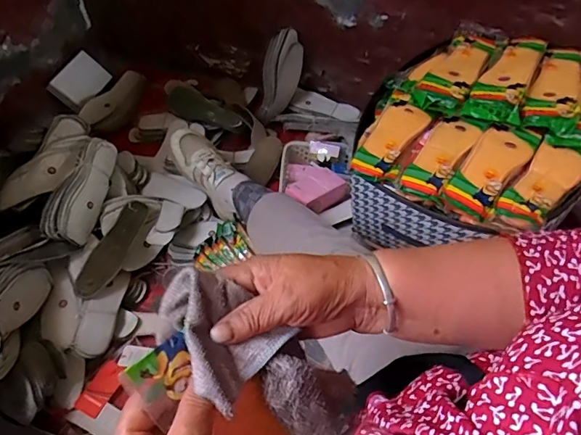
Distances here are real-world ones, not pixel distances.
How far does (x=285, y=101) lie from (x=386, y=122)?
1.647 feet

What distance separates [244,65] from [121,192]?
53.7 cm

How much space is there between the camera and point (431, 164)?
26.12 inches

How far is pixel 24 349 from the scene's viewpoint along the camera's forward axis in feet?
2.507

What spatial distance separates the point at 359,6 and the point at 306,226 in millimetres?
615

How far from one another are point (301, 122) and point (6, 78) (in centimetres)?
73.8

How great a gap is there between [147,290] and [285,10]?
74.0 cm

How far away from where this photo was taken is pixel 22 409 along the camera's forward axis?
2.383ft

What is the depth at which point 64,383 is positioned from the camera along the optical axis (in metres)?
0.778

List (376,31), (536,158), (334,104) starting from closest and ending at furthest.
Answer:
(536,158)
(376,31)
(334,104)

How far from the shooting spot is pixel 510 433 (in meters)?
0.211

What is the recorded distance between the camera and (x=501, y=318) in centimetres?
32.8

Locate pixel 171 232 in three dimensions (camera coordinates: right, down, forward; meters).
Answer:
(-0.245, 0.031, 0.922)

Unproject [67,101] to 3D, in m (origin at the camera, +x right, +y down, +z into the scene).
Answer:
(-0.625, -0.324, 1.250)

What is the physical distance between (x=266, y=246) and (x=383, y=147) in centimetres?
28.3

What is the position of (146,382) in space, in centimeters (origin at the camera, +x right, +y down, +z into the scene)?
(-9.0, 10.3, 27.8)

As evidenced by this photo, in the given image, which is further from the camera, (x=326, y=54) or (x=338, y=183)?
(x=326, y=54)

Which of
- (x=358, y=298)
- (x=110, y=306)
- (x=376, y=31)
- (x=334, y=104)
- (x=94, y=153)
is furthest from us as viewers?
(x=334, y=104)

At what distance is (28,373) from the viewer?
74.4cm

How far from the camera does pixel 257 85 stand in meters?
1.326

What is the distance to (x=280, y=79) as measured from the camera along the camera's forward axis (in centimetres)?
116.2

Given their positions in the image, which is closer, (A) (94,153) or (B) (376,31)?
(A) (94,153)

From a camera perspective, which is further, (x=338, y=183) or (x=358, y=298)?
(x=338, y=183)
